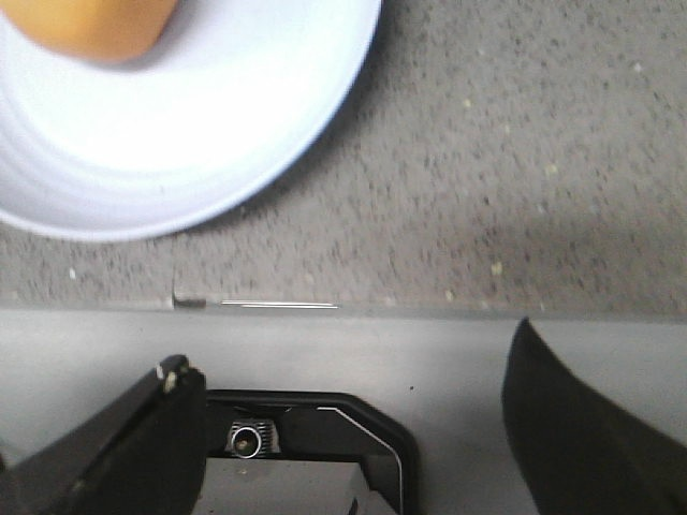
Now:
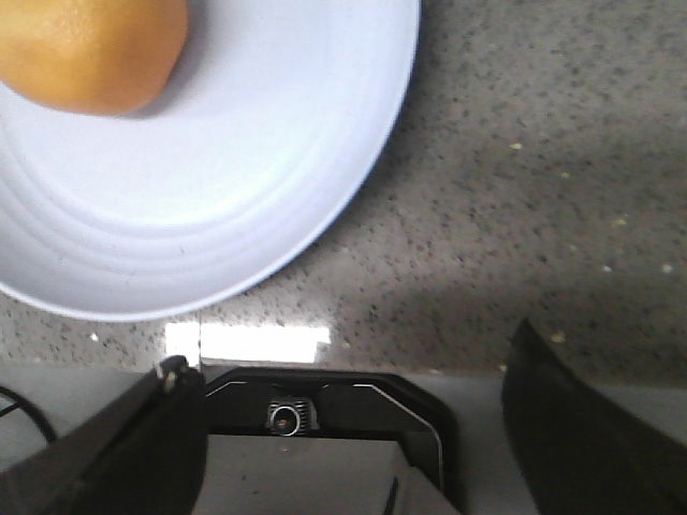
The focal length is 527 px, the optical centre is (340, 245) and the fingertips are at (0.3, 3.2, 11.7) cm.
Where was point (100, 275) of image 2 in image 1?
[82, 209]
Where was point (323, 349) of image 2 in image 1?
[289, 282]
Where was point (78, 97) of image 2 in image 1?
[78, 34]
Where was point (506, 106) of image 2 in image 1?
[458, 71]
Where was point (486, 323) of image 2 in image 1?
[435, 258]
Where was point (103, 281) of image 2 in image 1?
[85, 212]
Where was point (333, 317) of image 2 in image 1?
[299, 252]
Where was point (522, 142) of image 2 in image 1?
[471, 100]
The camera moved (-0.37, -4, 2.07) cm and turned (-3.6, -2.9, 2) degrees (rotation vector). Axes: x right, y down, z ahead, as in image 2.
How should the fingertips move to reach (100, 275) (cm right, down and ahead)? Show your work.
Same point in image 1: (82, 209)
Lens distortion: small
With the camera's turn undone = (82, 209) rotated by (3.6, 2.9, -2) degrees = (111, 185)
Parallax in y = 185 - 275 = -90 px
Pixels from centre = 185 - 245 = -60 px
Depth = (focal length * move down - pixels from centre * move ahead) / parallax = (527 * (-4) - (-60) * 2.07) / (-90) = (-2108 - (-124.2)) / (-90) = -1983.8 / (-90) = 22.0 cm
Right of the camera = (x - centre x) * depth / focal length = (100 - 340) * 22.0 / 527 = -10.0 cm
Down from the camera = (y - centre y) * depth / focal length = (275 - 245) * 22.0 / 527 = 1.3 cm
Offset = (right, down, depth) - fingertips = (-10.0, 1.3, 22.0) - (0.3, 3.2, 11.7) = (-10.3, -1.9, 10.3) cm
Would the fingertips close on that exact spot? no
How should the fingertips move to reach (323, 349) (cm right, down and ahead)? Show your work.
Same point in image 1: (289, 282)
Lens distortion: small
With the camera's turn undone = (289, 282) rotated by (3.6, 2.9, -2) degrees = (317, 250)
Parallax in y = 250 - 349 = -99 px
Pixels from centre = 250 - 245 = 5 px
Depth = (focal length * move down - pixels from centre * move ahead) / parallax = (527 * (-4) - 5 * 2.07) / (-99) = (-2108 - 10.35) / (-99) = -2118.35 / (-99) = 21.4 cm
Right of the camera = (x - centre x) * depth / focal length = (323 - 340) * 21.4 / 527 = -0.7 cm
Down from the camera = (y - centre y) * depth / focal length = (349 - 245) * 21.4 / 527 = 4.2 cm
Offset = (right, down, depth) - fingertips = (-0.7, 4.2, 21.4) - (0.3, 3.2, 11.7) = (-1.0, 1.0, 9.7) cm
Would the fingertips close on that exact spot? no
